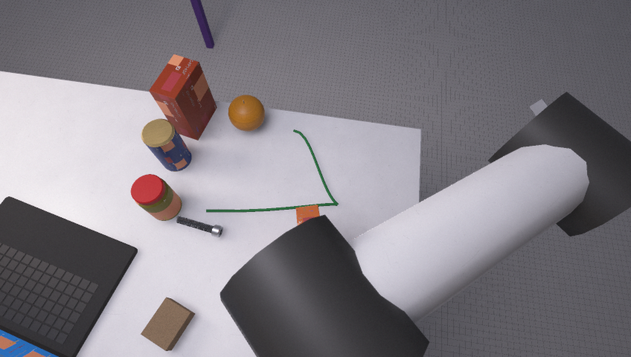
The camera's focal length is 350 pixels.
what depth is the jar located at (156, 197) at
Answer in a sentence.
The camera is separated from the jar located at (156, 197) by 65.7 cm.

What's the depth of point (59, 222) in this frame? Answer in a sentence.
From where the picture was taken, point (59, 222) is about 73.1 cm away.

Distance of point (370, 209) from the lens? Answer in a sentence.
The distance from the camera to point (370, 209) is 77.0 cm.

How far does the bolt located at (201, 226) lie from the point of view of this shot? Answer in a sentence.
Measured from the camera, the bolt located at (201, 226) is 72.7 cm away.

